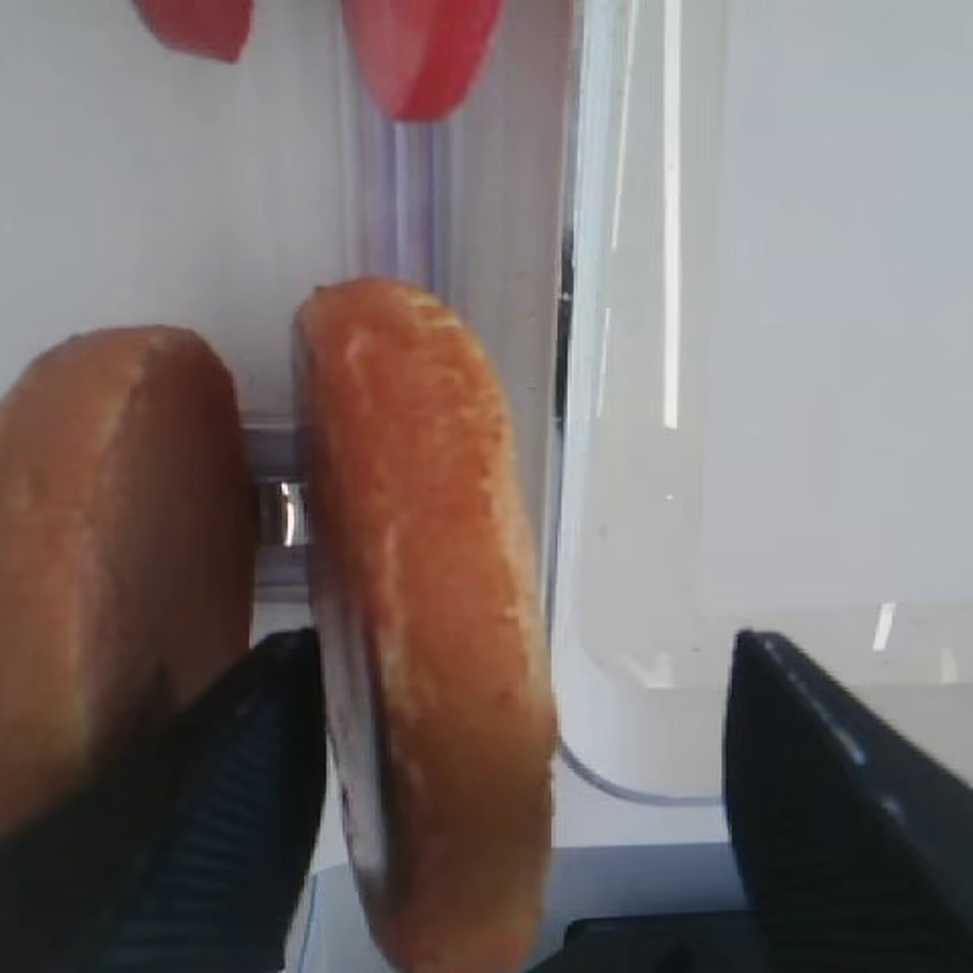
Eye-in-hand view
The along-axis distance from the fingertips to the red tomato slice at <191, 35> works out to 2.0cm.
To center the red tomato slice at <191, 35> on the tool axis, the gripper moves 3.8cm to the left and 7.2cm up.
